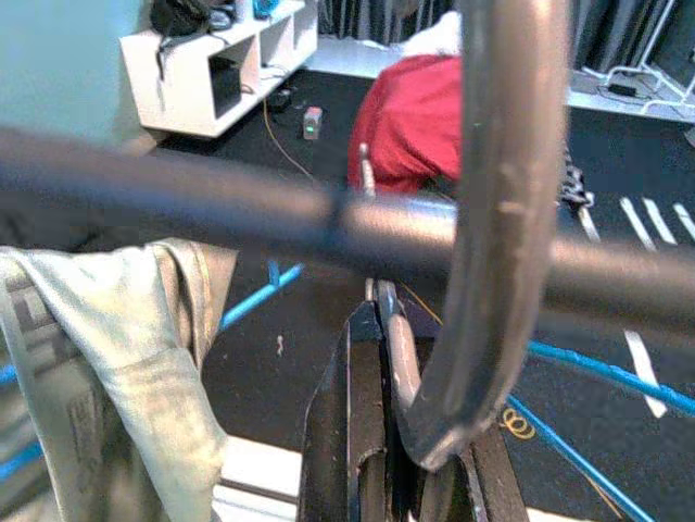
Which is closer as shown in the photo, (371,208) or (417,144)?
(371,208)

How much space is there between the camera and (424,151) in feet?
3.67

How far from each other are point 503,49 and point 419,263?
27mm

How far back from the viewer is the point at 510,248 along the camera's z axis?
0.05 metres

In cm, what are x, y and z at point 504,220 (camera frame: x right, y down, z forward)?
(1.7, -0.4, 4.7)

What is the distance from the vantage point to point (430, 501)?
64mm

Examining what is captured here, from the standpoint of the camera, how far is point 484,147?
47 millimetres

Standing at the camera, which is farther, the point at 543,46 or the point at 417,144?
the point at 417,144

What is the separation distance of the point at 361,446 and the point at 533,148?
4.5 centimetres

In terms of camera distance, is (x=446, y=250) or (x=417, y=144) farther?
(x=417, y=144)

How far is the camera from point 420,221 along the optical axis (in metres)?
0.06

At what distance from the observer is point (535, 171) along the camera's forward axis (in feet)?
0.15

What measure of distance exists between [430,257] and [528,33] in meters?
0.03

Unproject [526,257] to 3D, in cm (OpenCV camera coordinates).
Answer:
(1.9, 0.0, 4.7)

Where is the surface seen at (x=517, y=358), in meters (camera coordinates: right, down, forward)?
(0.020, 0.012, 0.051)

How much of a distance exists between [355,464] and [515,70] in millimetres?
54

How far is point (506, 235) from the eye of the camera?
4.7 centimetres

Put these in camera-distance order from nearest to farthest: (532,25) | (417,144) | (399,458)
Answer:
(532,25), (399,458), (417,144)

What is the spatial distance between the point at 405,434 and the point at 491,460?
1.3 centimetres

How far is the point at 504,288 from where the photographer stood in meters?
0.05

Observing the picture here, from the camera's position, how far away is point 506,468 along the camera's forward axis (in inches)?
2.47

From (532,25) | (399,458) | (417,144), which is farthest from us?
(417,144)
